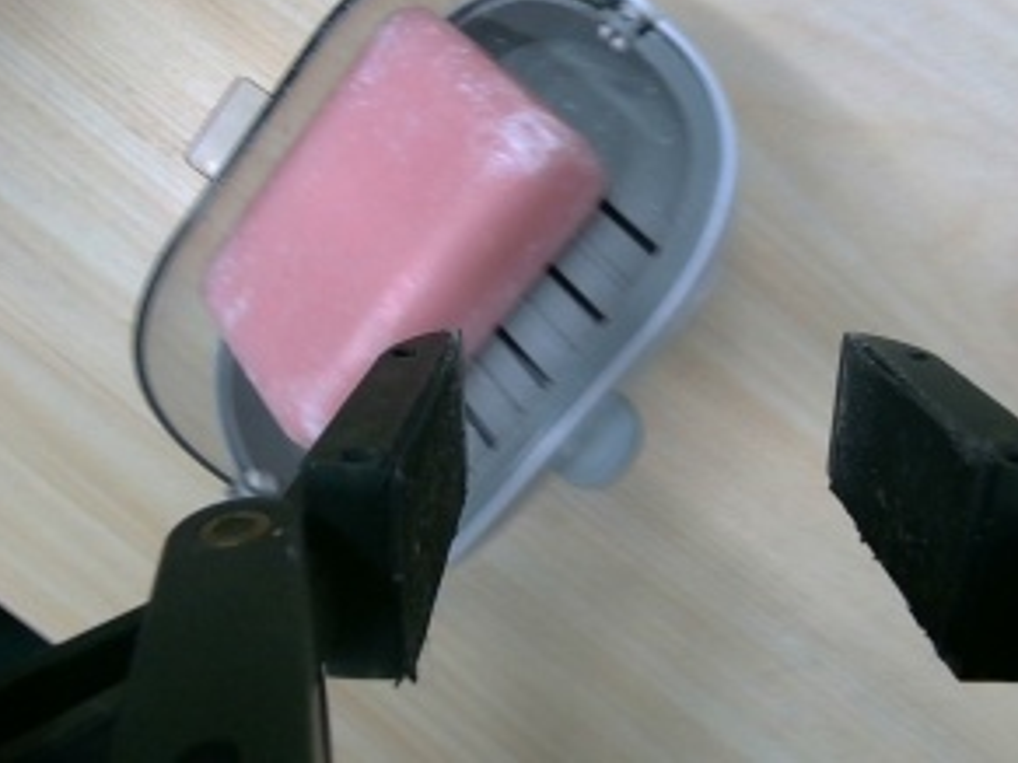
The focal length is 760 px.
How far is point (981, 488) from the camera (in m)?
0.07
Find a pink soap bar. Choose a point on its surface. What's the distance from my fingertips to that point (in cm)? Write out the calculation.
Where the fingertips would meet: pixel (646, 386), depth ≈ 11.2 cm
Pink soap bar: pixel (421, 208), depth ≈ 13.6 cm
Ahead = object depth - fingertip depth = 13.6 - 11.2 = 2.4 cm
Right of the fingertips ≈ -3.8 cm
Down from the fingertips ≈ -3.0 cm
Total distance = √(ahead² + right² + down²) = √(2.4² + (-3.8)² + (-3.0)²) = 5.4 cm
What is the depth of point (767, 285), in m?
0.19
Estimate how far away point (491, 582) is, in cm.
20.7
